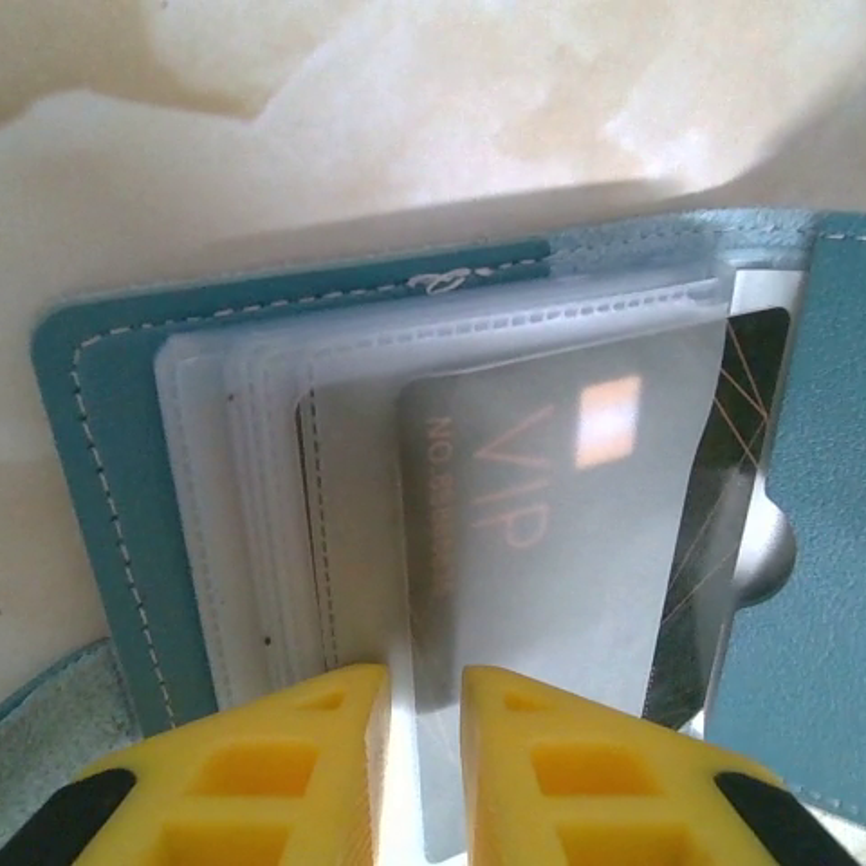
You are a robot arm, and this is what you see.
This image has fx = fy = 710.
> If this photo were rotated 90 degrees counterclockwise, would the pale credit card @ (554,543) end up below or above the dark card @ (735,451)?
Below.
> In the camera image, which one lacks the other on its right side: the dark card @ (735,451) or the pale credit card @ (554,543)?
The dark card.
